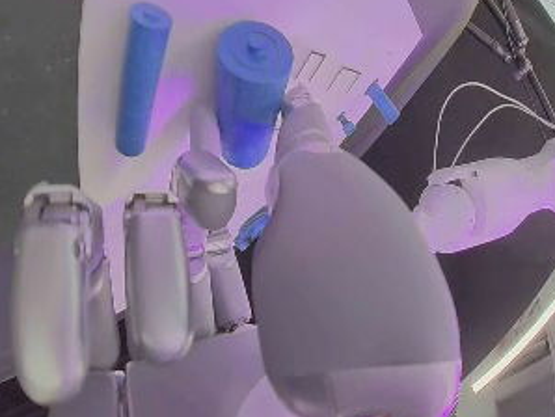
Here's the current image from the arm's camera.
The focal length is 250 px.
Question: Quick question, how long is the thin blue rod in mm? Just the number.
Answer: 49

